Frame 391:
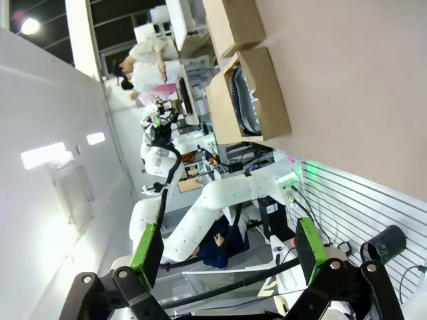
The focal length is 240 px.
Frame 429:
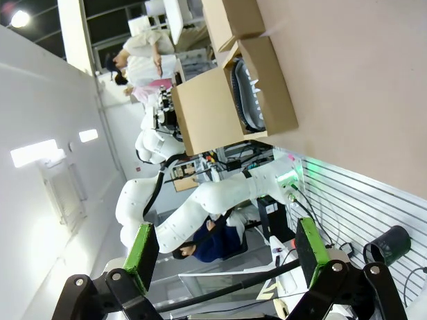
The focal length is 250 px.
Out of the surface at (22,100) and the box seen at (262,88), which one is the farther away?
The surface at (22,100).
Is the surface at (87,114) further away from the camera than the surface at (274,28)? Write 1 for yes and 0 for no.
1
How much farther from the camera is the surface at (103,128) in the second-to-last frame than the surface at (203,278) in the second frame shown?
4134 millimeters.
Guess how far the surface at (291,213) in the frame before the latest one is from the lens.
1136 millimeters.
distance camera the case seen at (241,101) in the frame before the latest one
697 millimeters.
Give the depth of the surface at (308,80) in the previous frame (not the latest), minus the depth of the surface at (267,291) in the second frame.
-750 millimeters.
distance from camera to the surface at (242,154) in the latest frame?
3017 millimeters.
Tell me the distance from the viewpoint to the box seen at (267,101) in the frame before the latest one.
599 millimeters.
